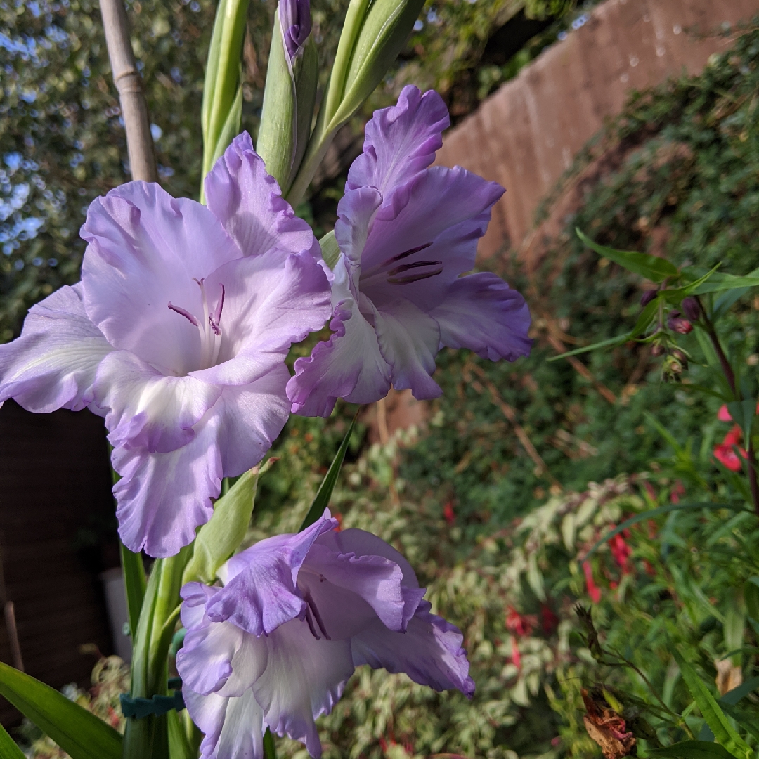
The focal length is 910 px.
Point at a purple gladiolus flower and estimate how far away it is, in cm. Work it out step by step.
Location: (408, 268)
Endpoints: (383, 396), (438, 95)
Size in the image = sqrt((438 - 383)^2 + (396 - 95)^2) = 306 px
True size: about 8.6 cm
Distance from the camera = focal length * true size / size in the image = 910 * 8.6 / 306 = 25.6 cm
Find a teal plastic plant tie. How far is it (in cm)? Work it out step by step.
Location: (152, 703)
Endpoints: (121, 710), (181, 696)
Size in the image = sqrt((181 - 121)^2 + (710 - 696)^2) = 62 px
True size: about 1.8 cm
Distance from the camera = focal length * true size / size in the image = 910 * 1.8 / 62 = 26.4 cm
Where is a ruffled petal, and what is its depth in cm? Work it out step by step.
Location: (151, 272)
Endpoints: (143, 182), (164, 372)
Size in the image = sqrt((164 - 143)^2 + (372 - 182)^2) = 191 px
True size: about 5.1 cm
Distance from the camera = focal length * true size / size in the image = 910 * 5.1 / 191 = 24.3 cm
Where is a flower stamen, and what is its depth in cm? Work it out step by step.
Location: (206, 325)
Endpoints: (199, 279), (212, 366)
Size in the image = sqrt((212 - 199)^2 + (366 - 279)^2) = 88 px
True size: about 2.5 cm
Distance from the camera = focal length * true size / size in the image = 910 * 2.5 / 88 = 25.9 cm
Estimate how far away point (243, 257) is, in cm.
24.4
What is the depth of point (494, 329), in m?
0.275
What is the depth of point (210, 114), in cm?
30.2
